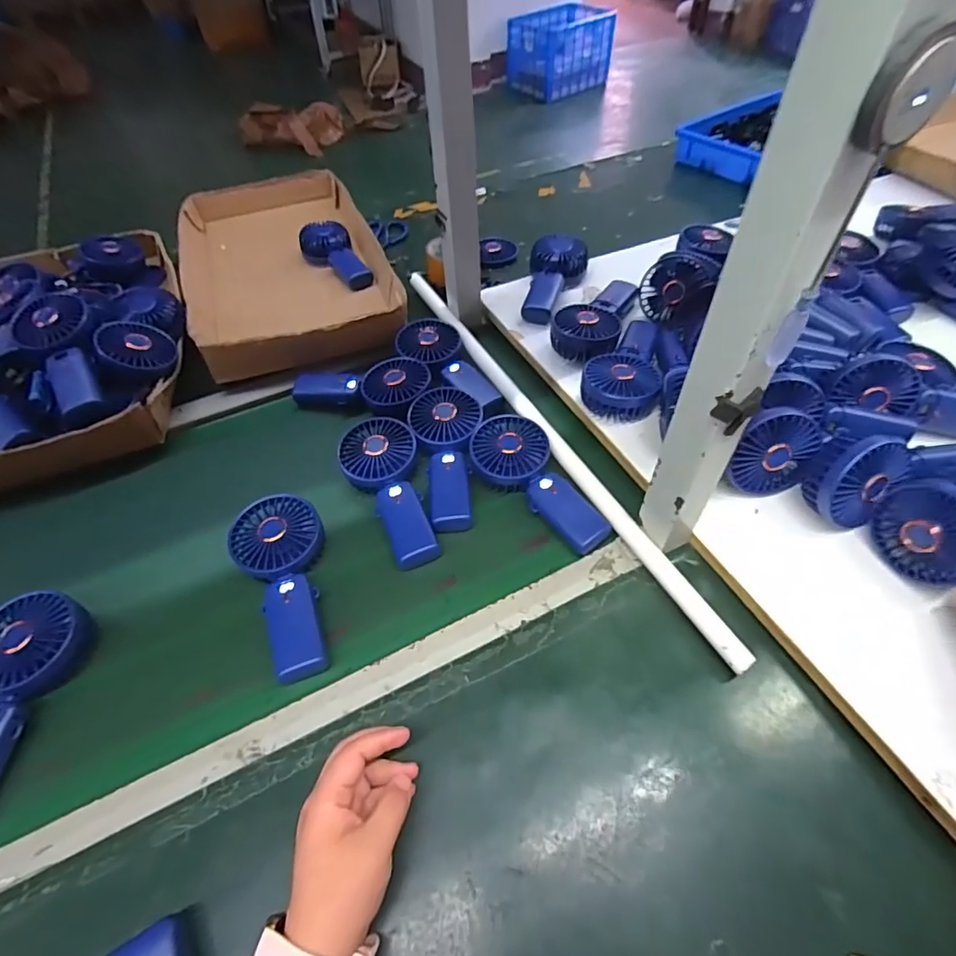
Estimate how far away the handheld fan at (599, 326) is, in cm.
69.0
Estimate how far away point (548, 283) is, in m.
0.73
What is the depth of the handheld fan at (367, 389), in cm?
66.4
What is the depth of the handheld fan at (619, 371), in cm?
62.9
